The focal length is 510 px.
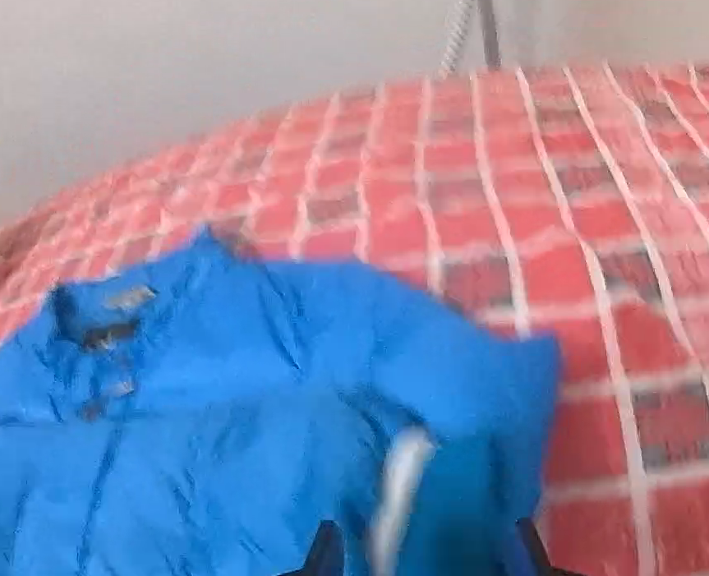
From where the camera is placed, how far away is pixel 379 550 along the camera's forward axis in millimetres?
161

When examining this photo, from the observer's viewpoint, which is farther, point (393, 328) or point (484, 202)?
point (484, 202)

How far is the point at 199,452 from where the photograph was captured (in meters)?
0.236

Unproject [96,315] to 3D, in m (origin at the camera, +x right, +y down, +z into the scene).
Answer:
(-0.199, 0.012, 0.353)

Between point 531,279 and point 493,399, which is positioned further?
point 531,279

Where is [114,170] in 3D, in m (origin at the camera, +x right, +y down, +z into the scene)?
(-0.312, -0.166, 0.596)

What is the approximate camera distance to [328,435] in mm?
208

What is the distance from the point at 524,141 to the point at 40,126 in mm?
1014

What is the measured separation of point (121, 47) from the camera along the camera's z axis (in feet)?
2.630

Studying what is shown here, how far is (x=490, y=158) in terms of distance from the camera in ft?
1.199

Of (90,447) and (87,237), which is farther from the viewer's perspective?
(87,237)

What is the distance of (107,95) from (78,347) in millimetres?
755

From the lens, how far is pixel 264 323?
0.279 m

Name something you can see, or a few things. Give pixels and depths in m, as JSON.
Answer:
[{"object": "folded-in sleeve", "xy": [448, 499], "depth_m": 0.164}]

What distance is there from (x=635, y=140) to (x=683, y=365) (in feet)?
0.708

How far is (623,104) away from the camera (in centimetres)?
38.8

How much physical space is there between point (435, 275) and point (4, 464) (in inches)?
12.52

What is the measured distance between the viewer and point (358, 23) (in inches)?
29.45
